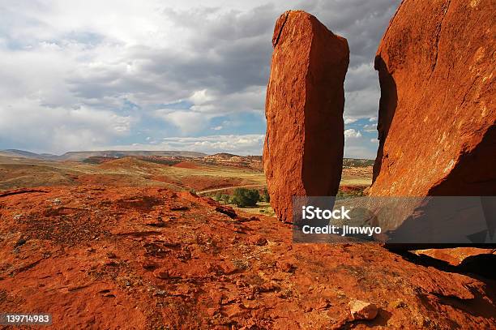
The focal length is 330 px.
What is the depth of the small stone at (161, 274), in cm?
776.8
